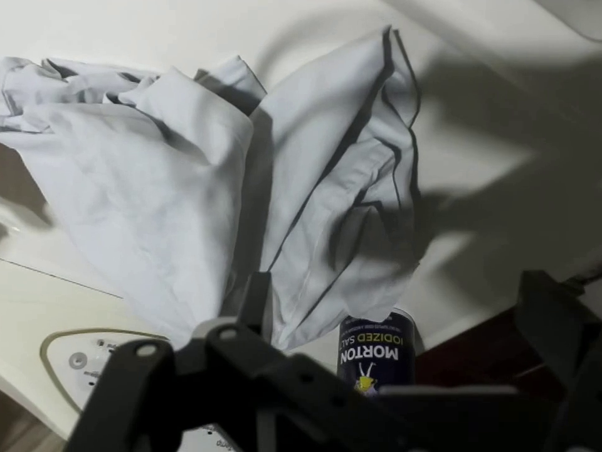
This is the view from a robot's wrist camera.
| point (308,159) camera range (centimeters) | 27.6 |
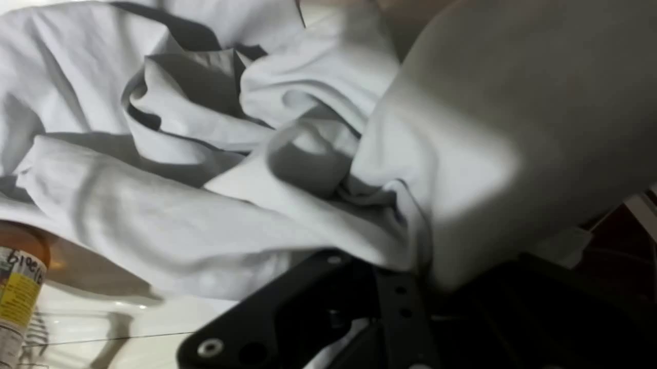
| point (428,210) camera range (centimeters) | 12.0 |
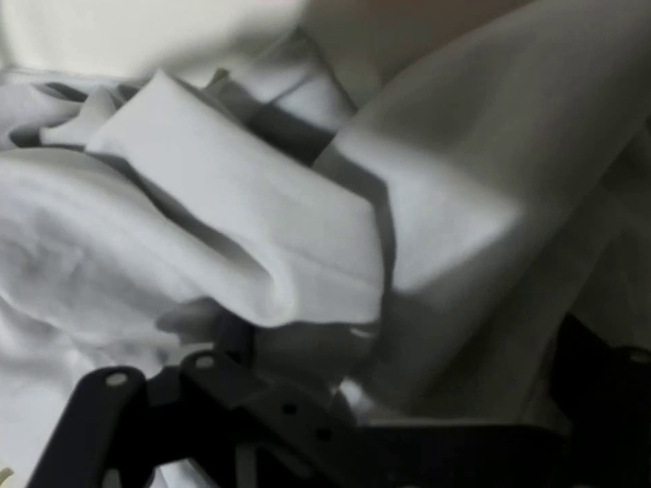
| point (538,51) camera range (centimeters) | 12.3 |
